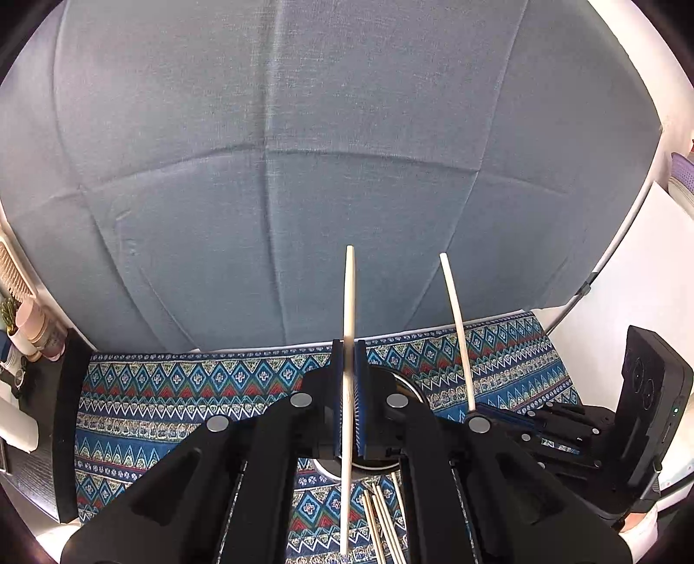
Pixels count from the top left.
(1) Has pixel [159, 172] got more than 0.4 metres of space between it and the camera?
Solution: no
(2) Can you tell how far pixel [387, 333] is from the camera?
Solution: 0.456 metres or so.
(3) Relative to the camera, is pixel [304, 99] farther off than pixel [237, 391]?
Solution: no
(4) How far is pixel [387, 333] from pixel [159, 172]?
Solution: roughly 0.409 metres
(5) How far back from the lens is pixel [474, 355]?
Solution: About 0.462 metres from the camera.
(6) Tell me the distance from the camera to pixel [332, 287].
Solution: Close to 0.333 metres.
(7) the depth at pixel [412, 137]?
Solution: I'd say 0.210 metres.
